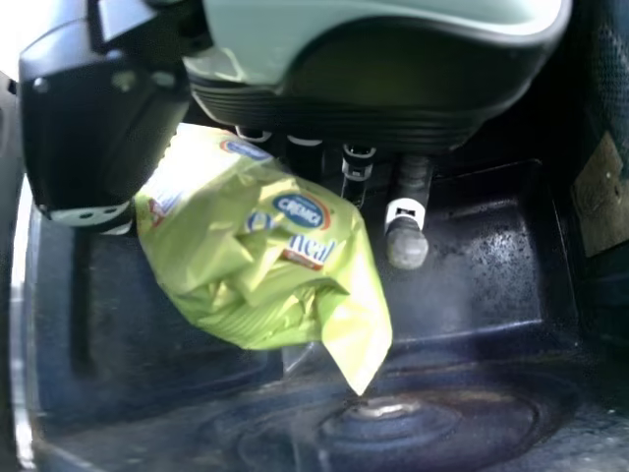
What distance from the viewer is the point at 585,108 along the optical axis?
18.9cm

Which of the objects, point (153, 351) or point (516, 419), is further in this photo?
point (153, 351)

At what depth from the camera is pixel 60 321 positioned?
0.181m

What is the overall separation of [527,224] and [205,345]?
328 mm

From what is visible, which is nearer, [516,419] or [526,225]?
[516,419]

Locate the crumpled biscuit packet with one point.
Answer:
(265, 247)

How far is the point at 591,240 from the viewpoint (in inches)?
9.14

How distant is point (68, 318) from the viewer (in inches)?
7.36

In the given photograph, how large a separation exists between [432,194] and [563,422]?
0.893 ft

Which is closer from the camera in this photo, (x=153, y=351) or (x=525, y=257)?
(x=153, y=351)

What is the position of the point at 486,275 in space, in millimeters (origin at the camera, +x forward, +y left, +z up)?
(354, -147, -46)

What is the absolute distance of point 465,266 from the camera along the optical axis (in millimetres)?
364

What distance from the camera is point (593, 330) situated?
25.1 cm

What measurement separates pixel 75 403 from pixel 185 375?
0.101m

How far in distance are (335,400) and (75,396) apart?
7.20 inches

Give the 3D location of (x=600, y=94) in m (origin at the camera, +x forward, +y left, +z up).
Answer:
(0.160, -0.139, 0.073)

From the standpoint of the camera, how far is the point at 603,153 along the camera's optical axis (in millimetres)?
178

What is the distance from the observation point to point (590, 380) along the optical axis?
0.187 meters
